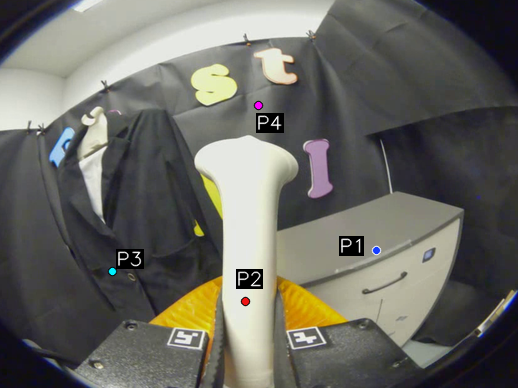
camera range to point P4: 0.794 m
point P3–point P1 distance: 0.596 m
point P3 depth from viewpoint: 0.352 m
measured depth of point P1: 0.331 m
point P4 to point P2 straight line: 0.862 m
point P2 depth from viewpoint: 0.097 m
